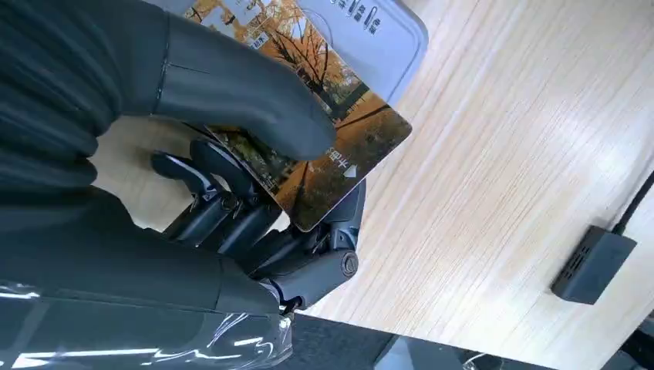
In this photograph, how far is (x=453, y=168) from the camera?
227mm

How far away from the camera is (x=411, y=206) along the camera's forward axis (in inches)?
9.02

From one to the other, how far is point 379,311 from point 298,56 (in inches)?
7.86

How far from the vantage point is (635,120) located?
25.5 cm

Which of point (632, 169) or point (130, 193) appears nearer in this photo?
point (130, 193)

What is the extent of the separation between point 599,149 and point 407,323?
20.5 centimetres

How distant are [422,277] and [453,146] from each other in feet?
0.340

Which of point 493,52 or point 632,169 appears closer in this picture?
point 493,52

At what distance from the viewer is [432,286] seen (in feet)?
0.865

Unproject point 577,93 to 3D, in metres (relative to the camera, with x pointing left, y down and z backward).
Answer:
(-0.175, -0.066, -0.232)

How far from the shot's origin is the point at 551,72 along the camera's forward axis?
0.219 m

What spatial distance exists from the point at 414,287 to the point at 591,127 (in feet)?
0.587

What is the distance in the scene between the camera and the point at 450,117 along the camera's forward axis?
21.1cm

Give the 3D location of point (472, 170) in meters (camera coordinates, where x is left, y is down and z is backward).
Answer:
(-0.101, -0.012, -0.233)

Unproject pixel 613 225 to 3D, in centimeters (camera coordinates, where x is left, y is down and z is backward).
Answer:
(-26.1, 3.5, -30.1)

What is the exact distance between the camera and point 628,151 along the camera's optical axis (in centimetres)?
26.7

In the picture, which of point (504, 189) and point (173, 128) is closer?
point (173, 128)

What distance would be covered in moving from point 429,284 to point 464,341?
0.088m

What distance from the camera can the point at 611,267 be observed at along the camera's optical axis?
0.294 m

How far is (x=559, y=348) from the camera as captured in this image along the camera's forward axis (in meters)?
0.354

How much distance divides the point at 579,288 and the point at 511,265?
0.244ft
